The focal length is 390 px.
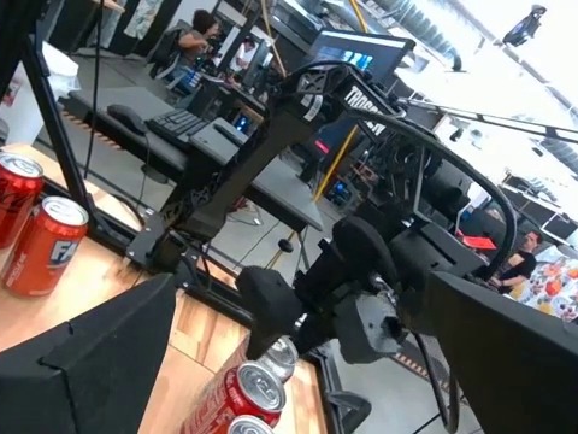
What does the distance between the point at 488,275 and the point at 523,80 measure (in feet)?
16.85

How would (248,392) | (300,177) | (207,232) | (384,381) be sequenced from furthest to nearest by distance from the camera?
1. (384,381)
2. (300,177)
3. (207,232)
4. (248,392)

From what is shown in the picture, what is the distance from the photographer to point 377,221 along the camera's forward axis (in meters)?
0.36

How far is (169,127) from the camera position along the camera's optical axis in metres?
1.16

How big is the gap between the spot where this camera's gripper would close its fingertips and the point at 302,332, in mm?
353

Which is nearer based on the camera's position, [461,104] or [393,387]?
[393,387]

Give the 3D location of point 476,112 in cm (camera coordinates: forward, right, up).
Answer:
(474.8, 222.6, 124.1)

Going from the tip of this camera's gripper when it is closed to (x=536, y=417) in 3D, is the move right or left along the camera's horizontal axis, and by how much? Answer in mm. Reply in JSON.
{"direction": "right", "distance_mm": 39}

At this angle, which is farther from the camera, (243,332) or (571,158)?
(571,158)

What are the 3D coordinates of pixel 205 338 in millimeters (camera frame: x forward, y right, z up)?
(628, -138, -198)

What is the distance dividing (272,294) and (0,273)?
0.37 meters

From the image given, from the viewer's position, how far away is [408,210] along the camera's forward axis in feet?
1.09

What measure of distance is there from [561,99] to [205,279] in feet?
16.45

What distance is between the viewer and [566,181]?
4911 millimetres

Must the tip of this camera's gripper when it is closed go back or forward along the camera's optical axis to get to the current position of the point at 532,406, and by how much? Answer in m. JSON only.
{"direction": "back", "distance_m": 0.038}

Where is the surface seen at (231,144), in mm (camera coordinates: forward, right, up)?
(1233, -184, 231)

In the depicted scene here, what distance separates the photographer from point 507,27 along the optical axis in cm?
422.7

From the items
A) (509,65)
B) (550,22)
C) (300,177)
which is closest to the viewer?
(300,177)

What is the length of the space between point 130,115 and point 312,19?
4.32 meters

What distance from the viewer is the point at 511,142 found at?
5.00m

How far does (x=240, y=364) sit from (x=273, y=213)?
30.42 inches

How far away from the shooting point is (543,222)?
197.18 inches

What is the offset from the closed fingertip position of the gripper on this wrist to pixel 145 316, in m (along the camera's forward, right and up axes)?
(-0.026, -0.036, -0.002)

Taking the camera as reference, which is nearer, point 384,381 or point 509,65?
point 384,381

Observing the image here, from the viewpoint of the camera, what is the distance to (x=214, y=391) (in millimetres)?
354

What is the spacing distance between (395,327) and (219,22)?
16.340 ft

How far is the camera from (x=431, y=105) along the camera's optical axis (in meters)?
4.90
